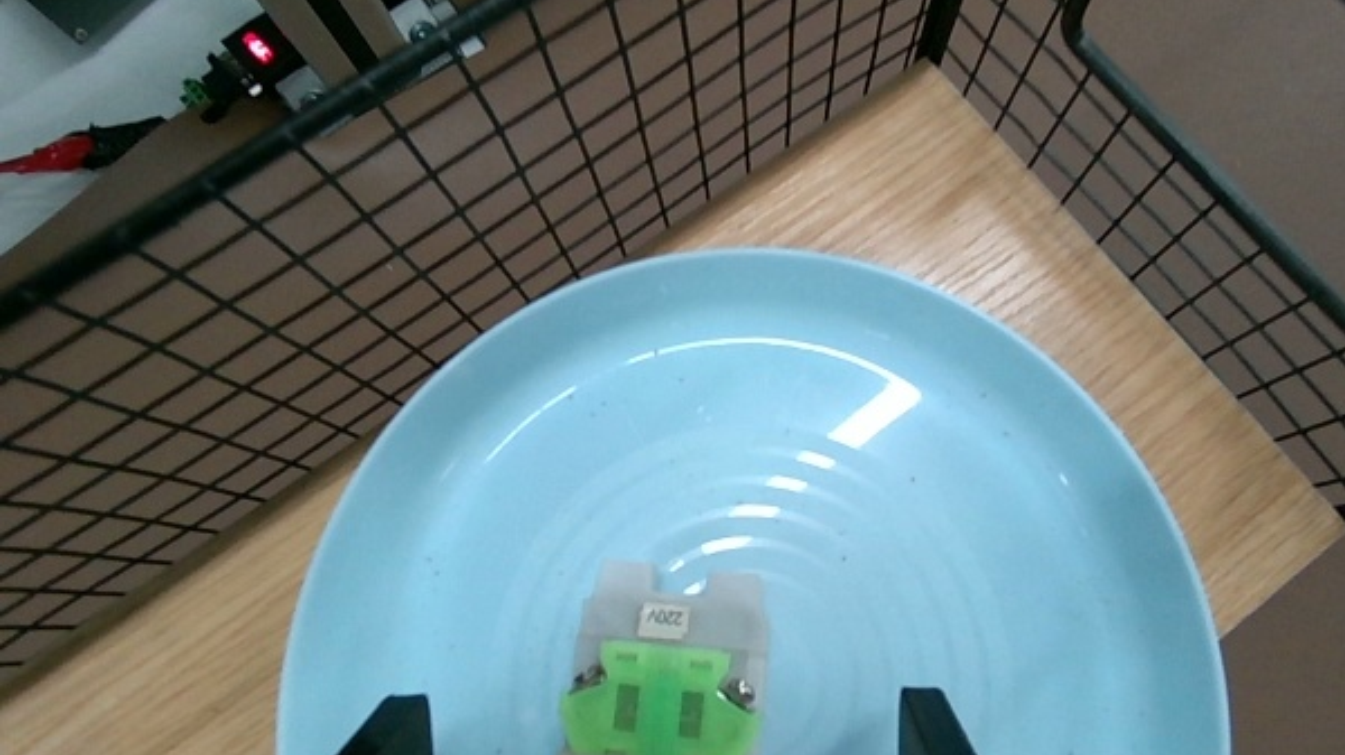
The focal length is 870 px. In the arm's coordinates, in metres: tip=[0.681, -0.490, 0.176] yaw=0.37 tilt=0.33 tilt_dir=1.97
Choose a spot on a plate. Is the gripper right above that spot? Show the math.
Plate: at (810, 422)
Going straight down, the gripper lands at: (669, 716)
Error right in the picture ≈ 0.031 m
Error up in the picture ≈ 0.060 m
Picture right, in the arm's axes = (cos(yaw), sin(yaw)) = (cos(0.37), sin(0.37)) = (0.932, 0.362)
Picture up, in the arm's axes = (-sin(yaw), cos(yaw)) = (-0.362, 0.932)
Move = error right · picture right + error up · picture up = 0.031 · (0.932, 0.362) + 0.060 · (-0.362, 0.932) = (0.007, 0.067) m
New position = tip + move = (0.681, -0.490) + (0.007, 0.067) = (0.688, -0.423) m
Length of the move = √(0.007² + 0.067²) = 0.067 m
Lined up (within 0.02 m)? 0.067 ≥ 0.02, so no
